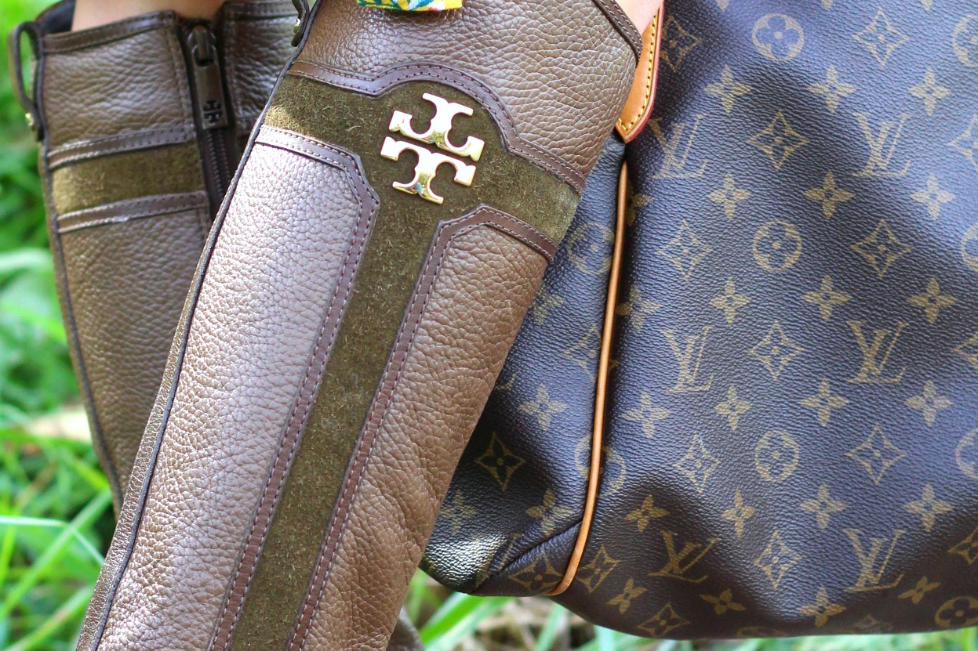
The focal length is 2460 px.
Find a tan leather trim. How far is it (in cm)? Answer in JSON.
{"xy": [598, 384], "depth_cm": 95.7}
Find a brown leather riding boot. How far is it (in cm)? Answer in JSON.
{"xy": [298, 597], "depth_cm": 86.0}
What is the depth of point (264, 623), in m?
0.858
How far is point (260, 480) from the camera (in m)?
0.854
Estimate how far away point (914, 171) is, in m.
0.967
